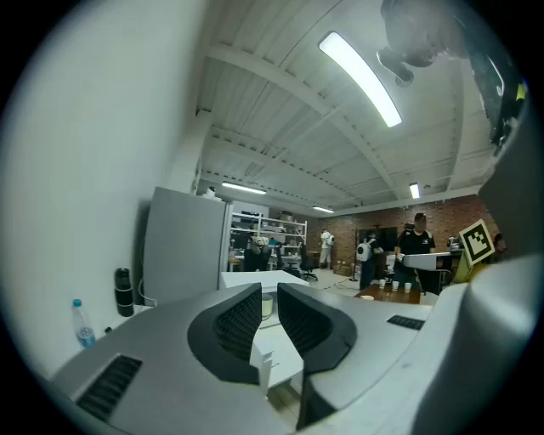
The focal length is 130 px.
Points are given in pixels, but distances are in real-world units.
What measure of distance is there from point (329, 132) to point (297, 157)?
0.87 meters

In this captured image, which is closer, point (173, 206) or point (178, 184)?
point (173, 206)

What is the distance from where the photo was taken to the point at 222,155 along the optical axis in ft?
8.42

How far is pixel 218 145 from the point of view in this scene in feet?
6.60

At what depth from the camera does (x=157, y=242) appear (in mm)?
596

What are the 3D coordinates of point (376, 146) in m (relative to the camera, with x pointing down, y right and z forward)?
(-1.254, 1.854, 1.726)

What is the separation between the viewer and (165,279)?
598 millimetres

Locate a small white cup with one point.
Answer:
(268,303)

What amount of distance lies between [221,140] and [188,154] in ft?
3.34

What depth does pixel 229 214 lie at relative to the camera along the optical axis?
904mm

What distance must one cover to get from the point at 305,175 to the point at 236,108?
6.946ft

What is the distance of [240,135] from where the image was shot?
1914 mm

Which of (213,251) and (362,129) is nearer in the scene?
(213,251)

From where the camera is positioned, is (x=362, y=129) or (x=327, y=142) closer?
(x=362, y=129)

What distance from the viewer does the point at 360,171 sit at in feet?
8.47

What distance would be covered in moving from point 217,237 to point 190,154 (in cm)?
113.0

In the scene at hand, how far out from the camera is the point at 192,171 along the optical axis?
1.28 metres

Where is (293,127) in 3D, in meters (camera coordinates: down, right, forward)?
(-1.335, 0.322, 1.675)
